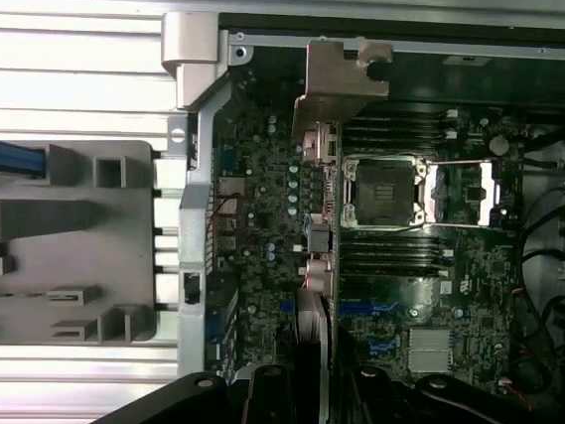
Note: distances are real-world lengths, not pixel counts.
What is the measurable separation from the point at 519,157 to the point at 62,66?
0.478 meters

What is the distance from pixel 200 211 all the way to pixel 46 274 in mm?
264

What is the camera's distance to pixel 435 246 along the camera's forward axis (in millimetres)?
389

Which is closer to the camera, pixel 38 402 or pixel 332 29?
pixel 332 29

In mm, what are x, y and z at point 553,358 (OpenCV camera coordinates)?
(264, 143, 364)

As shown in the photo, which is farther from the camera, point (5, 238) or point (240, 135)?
point (240, 135)

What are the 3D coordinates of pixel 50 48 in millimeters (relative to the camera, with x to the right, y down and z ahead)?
(-239, -168, 410)

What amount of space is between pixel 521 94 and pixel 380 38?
18.2cm

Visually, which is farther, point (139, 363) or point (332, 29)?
point (139, 363)

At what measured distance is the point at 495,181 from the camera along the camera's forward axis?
0.338m

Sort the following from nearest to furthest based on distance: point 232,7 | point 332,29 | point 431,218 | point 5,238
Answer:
point 332,29 → point 5,238 → point 431,218 → point 232,7

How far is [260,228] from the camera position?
0.391 metres

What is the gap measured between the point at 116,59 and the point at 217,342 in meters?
0.307

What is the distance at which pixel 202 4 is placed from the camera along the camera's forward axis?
0.407 metres

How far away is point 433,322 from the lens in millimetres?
393

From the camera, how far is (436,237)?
389 millimetres

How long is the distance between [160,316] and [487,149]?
1.242 feet

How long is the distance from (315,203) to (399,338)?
0.538 feet

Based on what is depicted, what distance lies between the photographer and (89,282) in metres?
0.408

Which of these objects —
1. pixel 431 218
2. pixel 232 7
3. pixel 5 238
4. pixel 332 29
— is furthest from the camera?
pixel 232 7

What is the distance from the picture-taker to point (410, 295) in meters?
0.393

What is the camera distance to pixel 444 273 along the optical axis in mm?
376

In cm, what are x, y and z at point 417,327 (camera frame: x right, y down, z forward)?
(13.9, 11.8, 39.2)
